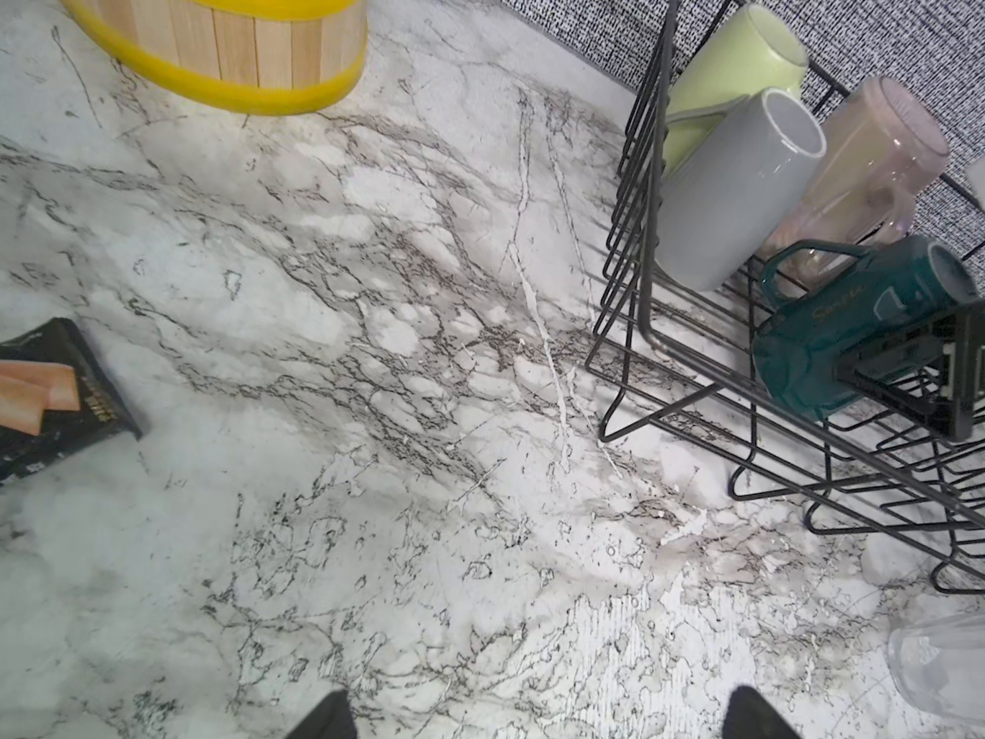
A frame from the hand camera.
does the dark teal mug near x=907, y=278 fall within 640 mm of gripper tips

yes

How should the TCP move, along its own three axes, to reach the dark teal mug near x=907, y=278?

right 224 mm, up 38 mm, forward 235 mm

